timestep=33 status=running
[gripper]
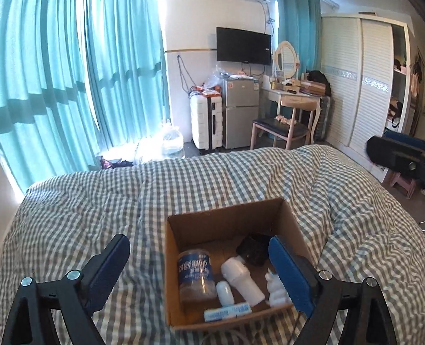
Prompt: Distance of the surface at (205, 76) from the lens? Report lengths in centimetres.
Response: approximately 199.1 cm

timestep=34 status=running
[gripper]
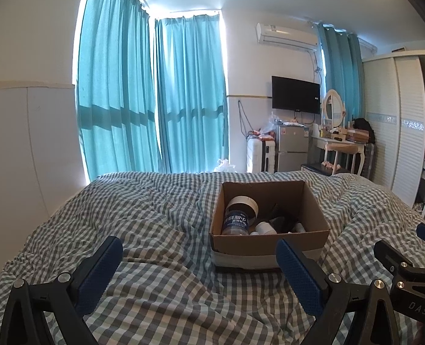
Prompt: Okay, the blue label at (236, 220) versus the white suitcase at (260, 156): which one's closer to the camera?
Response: the blue label

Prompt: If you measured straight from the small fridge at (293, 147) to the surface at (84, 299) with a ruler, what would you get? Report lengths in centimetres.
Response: approximately 223.0 cm

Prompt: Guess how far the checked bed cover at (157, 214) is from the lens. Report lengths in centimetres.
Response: approximately 44.9 cm

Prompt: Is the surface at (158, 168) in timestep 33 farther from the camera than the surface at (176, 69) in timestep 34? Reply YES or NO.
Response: NO

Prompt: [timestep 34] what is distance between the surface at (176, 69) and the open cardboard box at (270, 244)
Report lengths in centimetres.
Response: approximately 250.5 cm

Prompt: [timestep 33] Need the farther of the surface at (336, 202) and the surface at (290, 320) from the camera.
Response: the surface at (336, 202)

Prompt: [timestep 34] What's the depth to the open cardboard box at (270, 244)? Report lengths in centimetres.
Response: approximately 28.9 cm

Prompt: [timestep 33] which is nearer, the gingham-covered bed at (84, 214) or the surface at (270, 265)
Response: the surface at (270, 265)

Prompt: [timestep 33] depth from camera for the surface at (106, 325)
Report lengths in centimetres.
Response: approximately 17.2 cm

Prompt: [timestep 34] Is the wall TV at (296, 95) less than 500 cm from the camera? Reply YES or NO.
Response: YES

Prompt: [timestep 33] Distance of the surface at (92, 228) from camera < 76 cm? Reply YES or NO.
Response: YES

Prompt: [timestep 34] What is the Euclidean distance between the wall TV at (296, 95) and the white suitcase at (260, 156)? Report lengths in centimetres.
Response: approximately 100.5 cm

